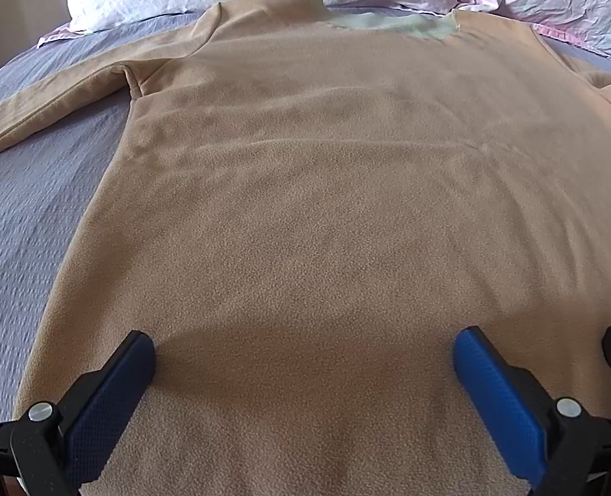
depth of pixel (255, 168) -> Approx. 171 mm
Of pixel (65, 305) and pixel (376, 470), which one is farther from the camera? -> Pixel (65, 305)
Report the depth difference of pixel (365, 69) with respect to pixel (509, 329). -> Approx. 122 mm
